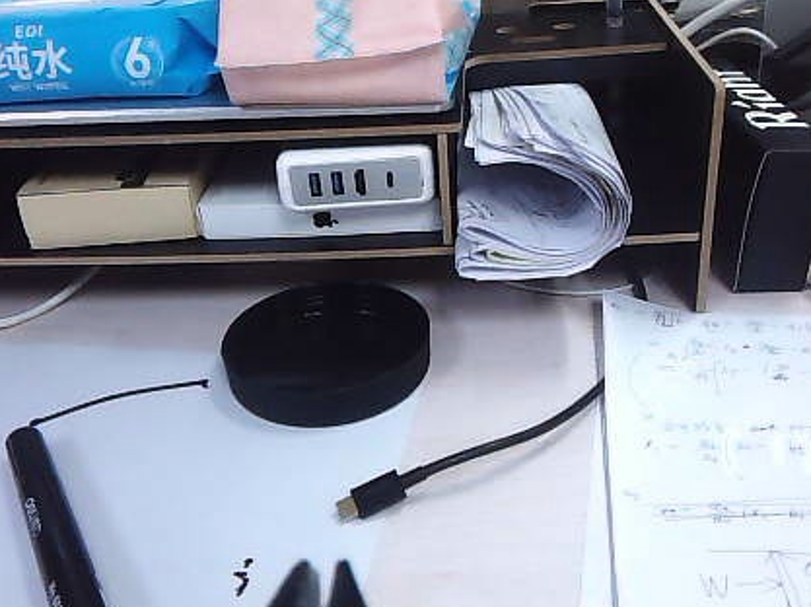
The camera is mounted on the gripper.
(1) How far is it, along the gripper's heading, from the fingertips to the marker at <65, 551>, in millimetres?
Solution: About 143 millimetres.
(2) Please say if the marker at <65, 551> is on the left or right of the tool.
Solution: Should be left.
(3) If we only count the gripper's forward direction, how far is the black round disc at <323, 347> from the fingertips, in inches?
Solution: Close to 10.6 inches.
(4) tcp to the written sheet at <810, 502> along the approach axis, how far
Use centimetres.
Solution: I'd say 16.7 centimetres.
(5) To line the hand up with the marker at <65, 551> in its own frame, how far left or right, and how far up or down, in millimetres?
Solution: It's 116 millimetres left and 179 millimetres down in the gripper's frame.
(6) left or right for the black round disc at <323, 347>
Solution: Easy: left.
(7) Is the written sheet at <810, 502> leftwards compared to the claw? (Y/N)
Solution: N
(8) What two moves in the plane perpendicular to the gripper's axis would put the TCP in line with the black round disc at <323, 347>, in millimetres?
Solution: Shift 39 millimetres left and 188 millimetres down.
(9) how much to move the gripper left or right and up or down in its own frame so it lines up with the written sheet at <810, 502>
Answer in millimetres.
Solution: Move 152 millimetres right and 175 millimetres down.
